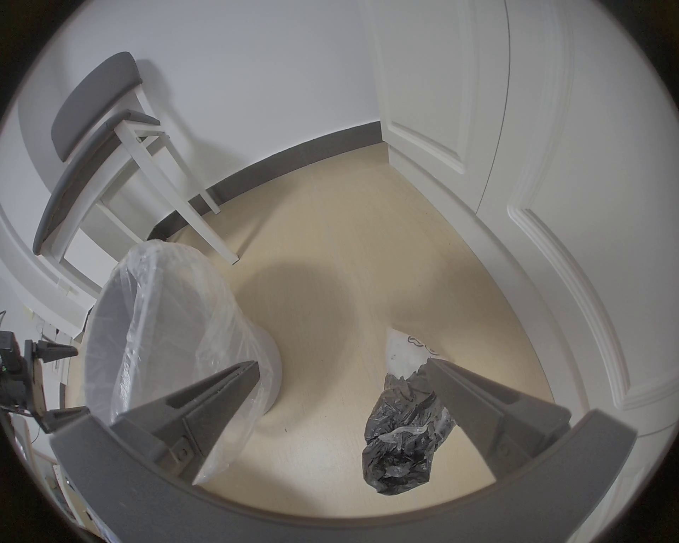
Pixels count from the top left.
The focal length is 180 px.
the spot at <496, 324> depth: 23.9cm
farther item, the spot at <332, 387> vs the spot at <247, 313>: the spot at <247, 313>
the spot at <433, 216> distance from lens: 39.2cm
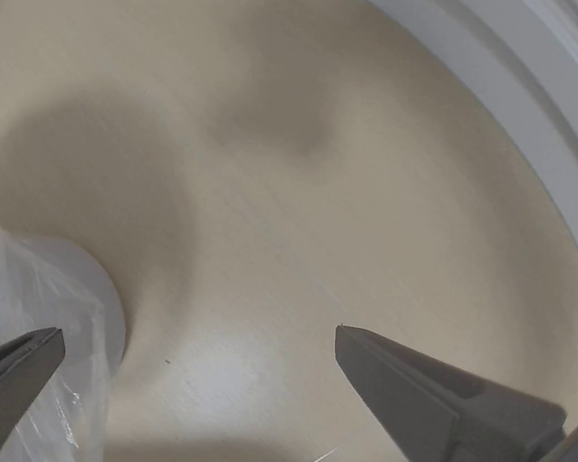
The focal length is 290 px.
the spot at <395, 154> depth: 28.7cm
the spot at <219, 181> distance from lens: 27.1cm
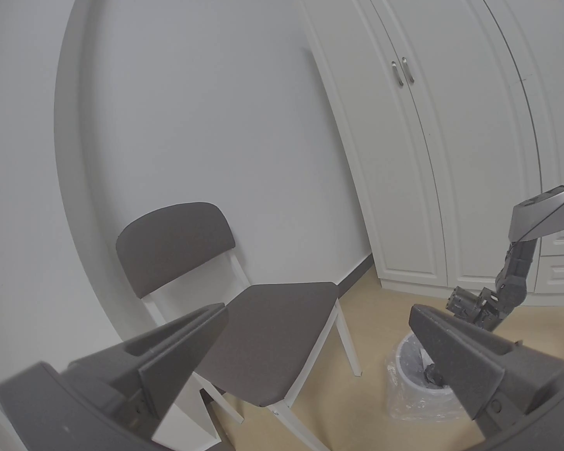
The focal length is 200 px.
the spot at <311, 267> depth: 107.6cm
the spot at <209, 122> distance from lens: 77.2cm
